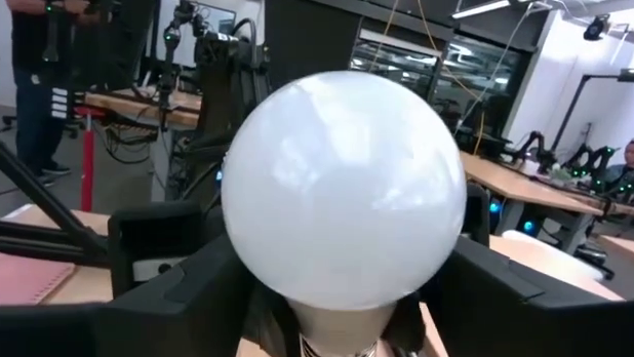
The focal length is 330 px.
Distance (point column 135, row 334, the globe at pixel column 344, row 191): 4 cm
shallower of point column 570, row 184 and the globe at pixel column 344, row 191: The globe at pixel column 344, row 191
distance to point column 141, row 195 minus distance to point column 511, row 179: -38 cm
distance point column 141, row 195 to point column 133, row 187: 7 cm
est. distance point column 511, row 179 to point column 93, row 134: 293 cm
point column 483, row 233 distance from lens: 18 cm
